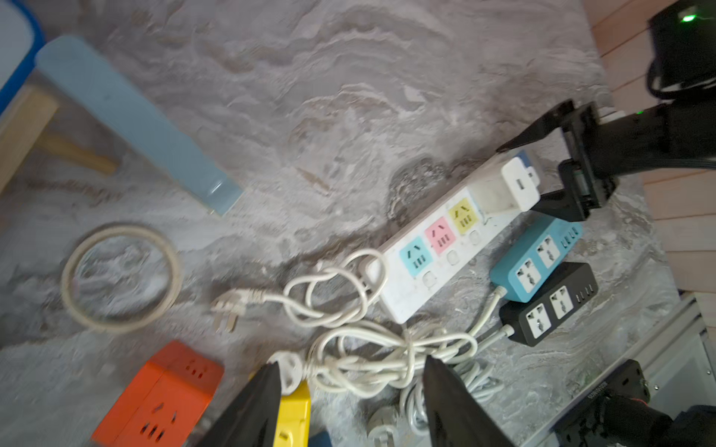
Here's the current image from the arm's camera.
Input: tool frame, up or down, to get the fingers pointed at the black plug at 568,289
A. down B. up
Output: A
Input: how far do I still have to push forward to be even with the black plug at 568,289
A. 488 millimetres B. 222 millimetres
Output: B
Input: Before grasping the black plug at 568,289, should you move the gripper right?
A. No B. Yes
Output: B
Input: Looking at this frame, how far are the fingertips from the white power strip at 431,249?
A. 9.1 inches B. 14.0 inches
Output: A
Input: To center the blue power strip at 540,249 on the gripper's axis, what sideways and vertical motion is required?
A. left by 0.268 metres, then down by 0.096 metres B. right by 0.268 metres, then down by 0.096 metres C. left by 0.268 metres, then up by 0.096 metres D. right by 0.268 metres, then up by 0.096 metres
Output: B
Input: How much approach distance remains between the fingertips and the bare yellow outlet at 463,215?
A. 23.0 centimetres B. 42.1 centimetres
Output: A
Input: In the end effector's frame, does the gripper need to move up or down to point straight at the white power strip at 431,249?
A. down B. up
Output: A
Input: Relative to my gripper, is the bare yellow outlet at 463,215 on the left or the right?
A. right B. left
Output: A
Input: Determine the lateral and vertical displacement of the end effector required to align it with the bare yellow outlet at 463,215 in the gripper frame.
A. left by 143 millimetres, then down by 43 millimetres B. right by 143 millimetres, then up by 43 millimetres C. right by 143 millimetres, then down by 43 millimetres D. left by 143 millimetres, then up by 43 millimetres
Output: C
